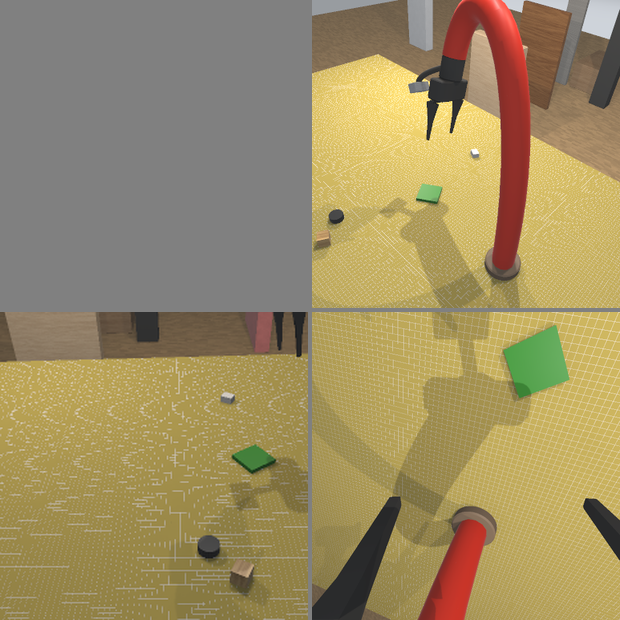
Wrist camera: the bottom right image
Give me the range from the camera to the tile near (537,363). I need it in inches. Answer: Roughly 11.3 inches
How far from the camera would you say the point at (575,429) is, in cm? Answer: Roughly 32.0 centimetres
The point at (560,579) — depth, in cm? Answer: Roughly 46.7 centimetres
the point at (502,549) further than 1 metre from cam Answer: No
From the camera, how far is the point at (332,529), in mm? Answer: Roughly 639 millimetres
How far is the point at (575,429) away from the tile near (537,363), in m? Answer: Roughly 0.106 metres
